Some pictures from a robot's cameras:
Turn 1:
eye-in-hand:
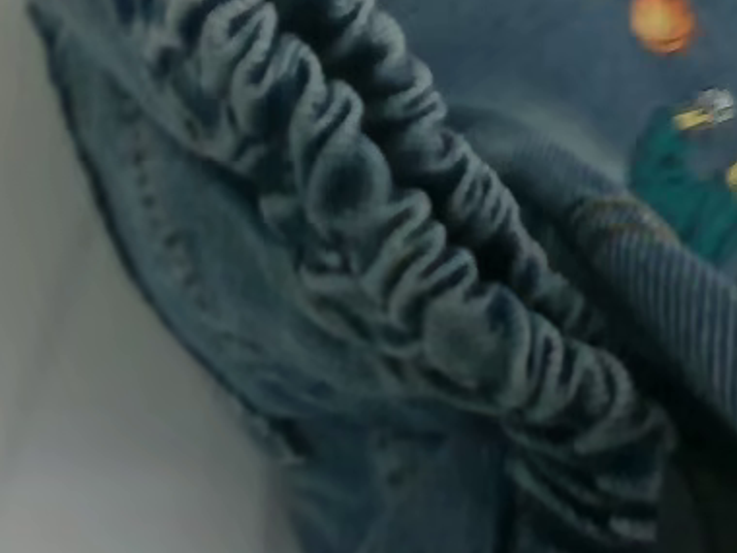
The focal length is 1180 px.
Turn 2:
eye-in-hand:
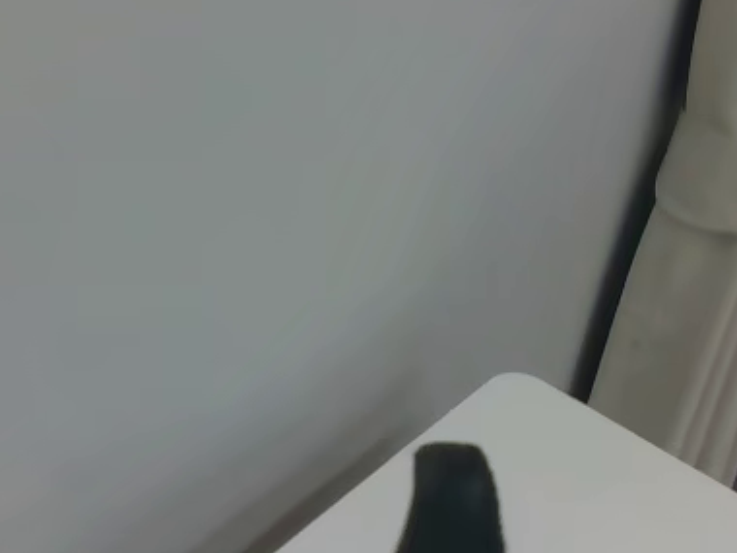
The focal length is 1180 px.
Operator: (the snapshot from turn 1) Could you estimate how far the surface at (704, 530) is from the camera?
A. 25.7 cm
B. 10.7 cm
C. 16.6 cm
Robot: B.
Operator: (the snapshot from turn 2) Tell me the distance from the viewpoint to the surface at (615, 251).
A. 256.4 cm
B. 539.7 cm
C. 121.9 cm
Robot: C.
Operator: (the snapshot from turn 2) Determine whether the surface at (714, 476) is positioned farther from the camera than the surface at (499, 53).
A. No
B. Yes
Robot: B.
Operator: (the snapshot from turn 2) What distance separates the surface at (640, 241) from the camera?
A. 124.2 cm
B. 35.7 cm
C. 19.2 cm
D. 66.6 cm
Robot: A.
